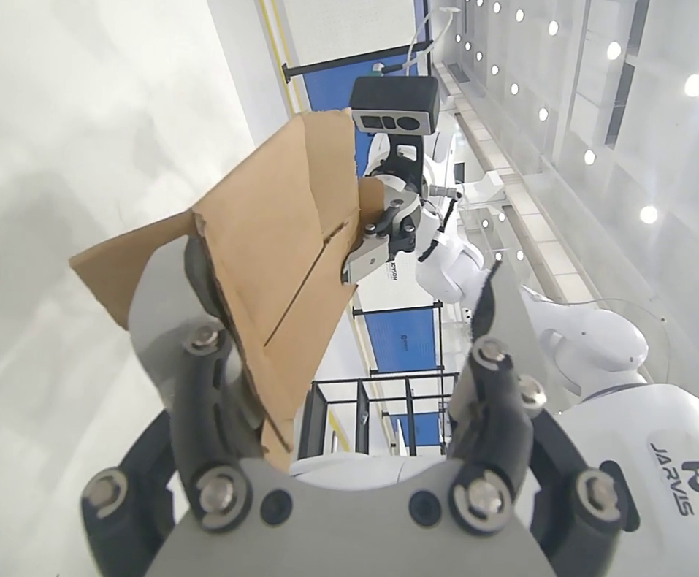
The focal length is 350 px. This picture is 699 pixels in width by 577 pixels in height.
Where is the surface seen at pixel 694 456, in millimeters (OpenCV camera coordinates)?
(359, 176, 342)

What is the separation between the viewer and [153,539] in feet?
0.220

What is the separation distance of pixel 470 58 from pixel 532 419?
835.7 centimetres

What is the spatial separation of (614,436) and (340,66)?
309.7cm

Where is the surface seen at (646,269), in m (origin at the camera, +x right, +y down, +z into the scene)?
(3.663, -0.217, 4.110)

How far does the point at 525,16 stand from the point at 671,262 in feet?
14.293

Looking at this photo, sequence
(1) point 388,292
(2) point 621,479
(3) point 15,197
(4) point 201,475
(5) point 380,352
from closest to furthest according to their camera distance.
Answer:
(4) point 201,475, (3) point 15,197, (2) point 621,479, (1) point 388,292, (5) point 380,352

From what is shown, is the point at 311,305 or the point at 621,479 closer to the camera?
the point at 311,305

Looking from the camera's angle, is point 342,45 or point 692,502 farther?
point 342,45

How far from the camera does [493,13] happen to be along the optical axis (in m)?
5.669

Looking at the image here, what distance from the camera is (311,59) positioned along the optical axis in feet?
8.831

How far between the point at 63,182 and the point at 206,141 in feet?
0.752

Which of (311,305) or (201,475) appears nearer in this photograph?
(201,475)

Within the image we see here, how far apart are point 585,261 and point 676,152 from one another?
6.404 ft

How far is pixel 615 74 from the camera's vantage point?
12.840 ft

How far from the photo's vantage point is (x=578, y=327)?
0.553 m

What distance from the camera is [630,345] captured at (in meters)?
0.515

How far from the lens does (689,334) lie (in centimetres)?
368.2

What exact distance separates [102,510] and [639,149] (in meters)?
5.372

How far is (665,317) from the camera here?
393.7 centimetres

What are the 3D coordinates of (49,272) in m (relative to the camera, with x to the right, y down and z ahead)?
(-0.202, -0.011, 0.229)

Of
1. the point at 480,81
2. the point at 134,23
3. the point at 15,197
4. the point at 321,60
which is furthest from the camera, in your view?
the point at 480,81

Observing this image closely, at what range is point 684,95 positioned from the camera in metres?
3.152
